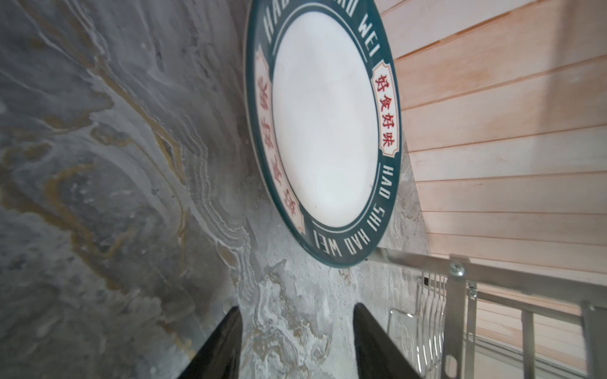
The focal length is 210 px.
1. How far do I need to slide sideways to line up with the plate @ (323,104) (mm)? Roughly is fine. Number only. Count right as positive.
+19
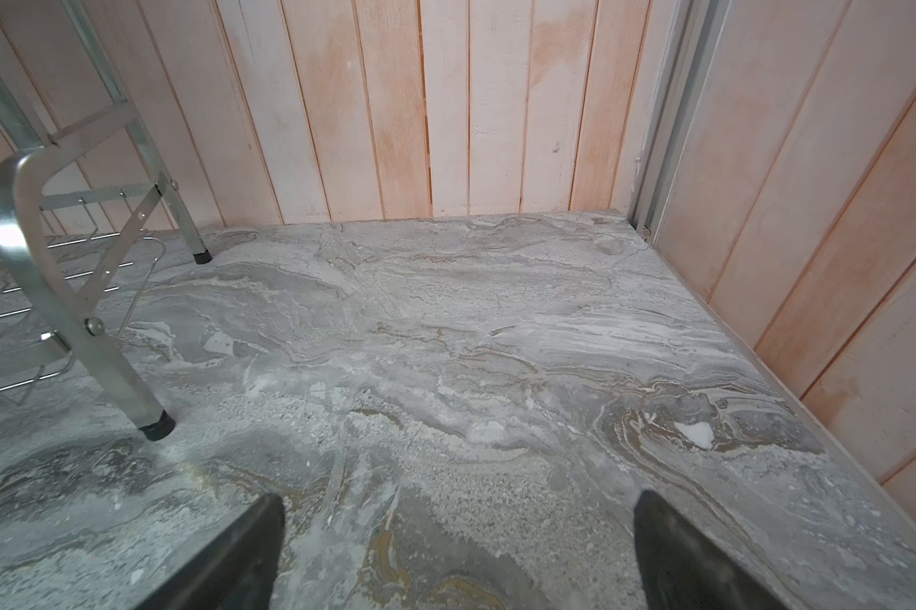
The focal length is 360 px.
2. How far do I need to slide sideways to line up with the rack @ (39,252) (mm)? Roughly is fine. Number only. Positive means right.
-216
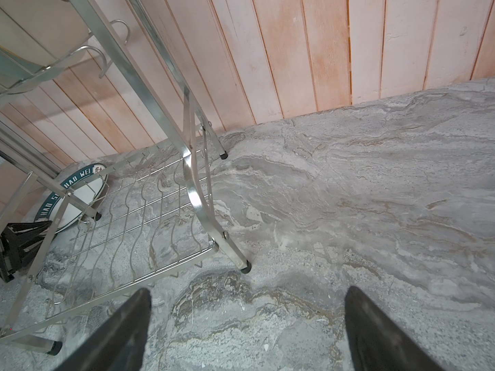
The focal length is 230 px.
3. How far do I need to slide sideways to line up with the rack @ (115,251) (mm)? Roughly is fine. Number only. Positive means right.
-255
